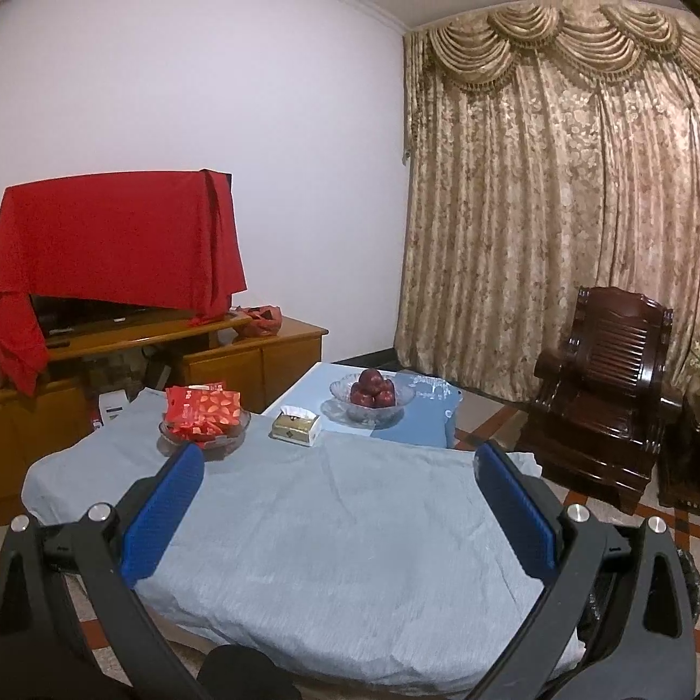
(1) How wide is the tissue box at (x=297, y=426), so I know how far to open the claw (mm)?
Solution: ~127mm
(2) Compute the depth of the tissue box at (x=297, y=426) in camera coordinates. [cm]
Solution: ~88cm
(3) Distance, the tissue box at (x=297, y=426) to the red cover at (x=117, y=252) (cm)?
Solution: ~106cm
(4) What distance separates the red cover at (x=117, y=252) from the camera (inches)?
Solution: ~44in
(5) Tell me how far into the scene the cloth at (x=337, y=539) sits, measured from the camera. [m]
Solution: ~0.56m
